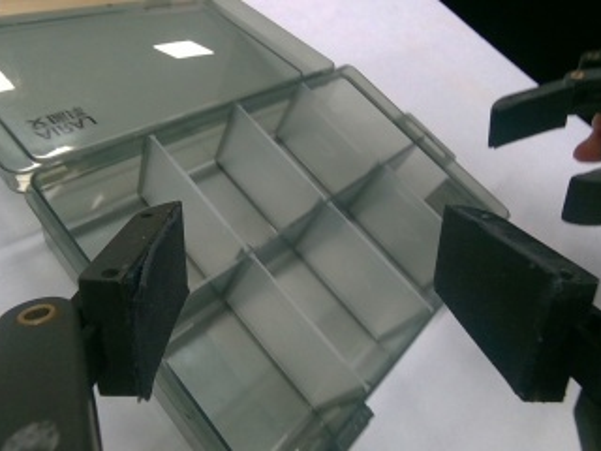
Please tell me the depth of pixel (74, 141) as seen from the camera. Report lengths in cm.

16.9cm

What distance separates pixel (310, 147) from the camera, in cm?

23.6cm

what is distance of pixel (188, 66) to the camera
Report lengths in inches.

10.1in

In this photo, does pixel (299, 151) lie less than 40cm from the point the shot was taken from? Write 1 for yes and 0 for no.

1

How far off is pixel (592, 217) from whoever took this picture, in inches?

6.3in

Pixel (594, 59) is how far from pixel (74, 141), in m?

0.256m

